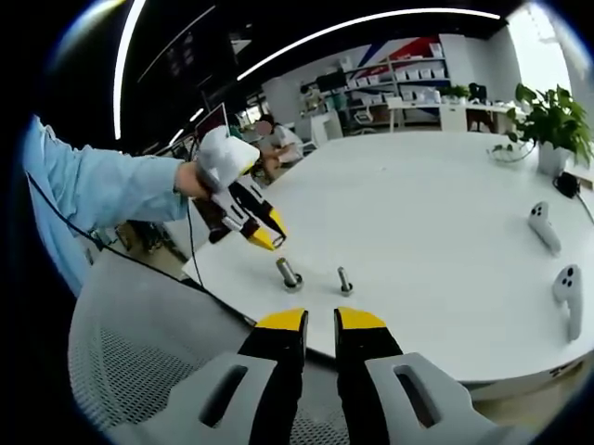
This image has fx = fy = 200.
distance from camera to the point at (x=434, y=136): 0.82 m
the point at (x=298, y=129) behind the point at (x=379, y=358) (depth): 2.60 m
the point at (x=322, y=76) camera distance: 3.29 m
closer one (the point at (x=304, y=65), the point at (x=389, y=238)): The point at (x=389, y=238)
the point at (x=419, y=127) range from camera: 3.97 m
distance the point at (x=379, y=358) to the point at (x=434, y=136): 1.12 m
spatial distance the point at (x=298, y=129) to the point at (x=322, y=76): 1.87 m
